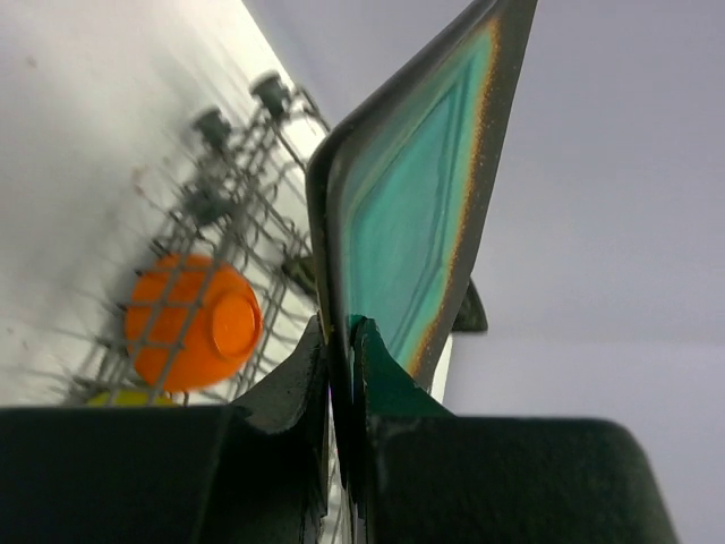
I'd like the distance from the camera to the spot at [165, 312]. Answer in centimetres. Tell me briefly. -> The estimated depth of the spot at [165, 312] from the camera is 31.4 centimetres.
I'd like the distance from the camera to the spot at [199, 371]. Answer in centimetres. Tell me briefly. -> The estimated depth of the spot at [199, 371] from the camera is 33.3 centimetres.
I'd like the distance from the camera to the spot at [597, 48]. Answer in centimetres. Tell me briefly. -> The estimated depth of the spot at [597, 48] from the camera is 44.7 centimetres.
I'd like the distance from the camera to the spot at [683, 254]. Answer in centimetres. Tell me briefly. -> The estimated depth of the spot at [683, 254] from the camera is 67.4 centimetres.
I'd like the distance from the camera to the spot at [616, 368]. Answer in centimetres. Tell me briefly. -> The estimated depth of the spot at [616, 368] from the camera is 92.2 centimetres.
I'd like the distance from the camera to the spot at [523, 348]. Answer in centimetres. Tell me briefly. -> The estimated depth of the spot at [523, 348] from the camera is 102.7 centimetres.
